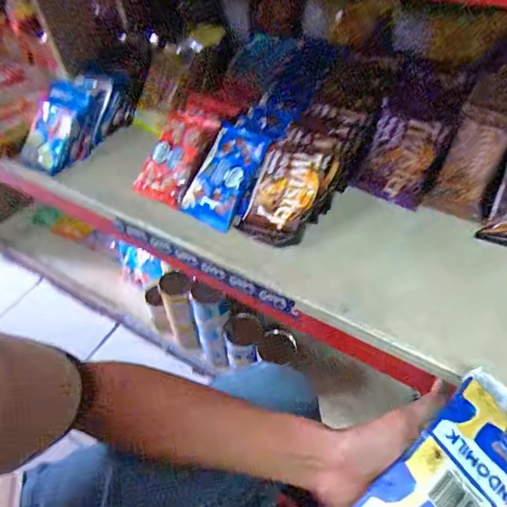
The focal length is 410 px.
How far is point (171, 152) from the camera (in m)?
0.621
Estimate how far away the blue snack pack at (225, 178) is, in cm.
59.7
